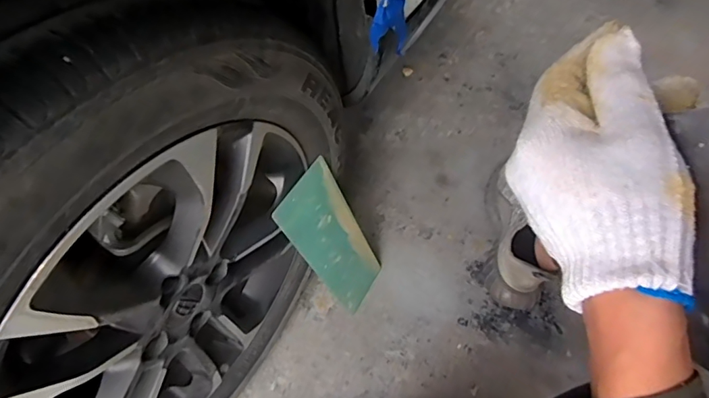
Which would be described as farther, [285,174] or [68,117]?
[285,174]

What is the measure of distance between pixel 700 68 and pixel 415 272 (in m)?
0.76

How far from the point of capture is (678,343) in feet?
0.65

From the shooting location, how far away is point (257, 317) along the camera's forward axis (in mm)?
691

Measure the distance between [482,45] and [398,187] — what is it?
16.38 inches

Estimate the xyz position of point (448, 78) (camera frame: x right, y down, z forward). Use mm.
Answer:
(206, -264, 1030)

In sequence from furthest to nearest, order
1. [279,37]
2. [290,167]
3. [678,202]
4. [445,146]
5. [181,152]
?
[445,146], [290,167], [279,37], [181,152], [678,202]

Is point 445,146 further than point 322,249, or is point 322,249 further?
point 445,146

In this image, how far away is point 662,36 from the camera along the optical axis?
1010 mm

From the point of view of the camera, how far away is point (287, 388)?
757 millimetres

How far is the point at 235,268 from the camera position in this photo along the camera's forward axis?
55.9cm

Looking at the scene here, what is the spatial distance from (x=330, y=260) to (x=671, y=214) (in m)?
0.53

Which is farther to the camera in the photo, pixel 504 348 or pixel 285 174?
pixel 504 348

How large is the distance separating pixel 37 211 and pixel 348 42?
1.377 ft

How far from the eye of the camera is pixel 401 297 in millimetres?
820

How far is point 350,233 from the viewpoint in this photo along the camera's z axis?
2.326 ft

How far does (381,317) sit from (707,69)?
867 millimetres

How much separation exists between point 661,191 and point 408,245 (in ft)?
2.19

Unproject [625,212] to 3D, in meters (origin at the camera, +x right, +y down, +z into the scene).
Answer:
(0.117, 0.006, 0.203)

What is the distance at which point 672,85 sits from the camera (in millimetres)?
248

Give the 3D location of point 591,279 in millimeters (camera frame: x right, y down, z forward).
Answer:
(106, 36, 209)

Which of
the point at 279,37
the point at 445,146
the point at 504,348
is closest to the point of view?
the point at 279,37

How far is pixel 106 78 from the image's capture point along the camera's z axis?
0.913 ft
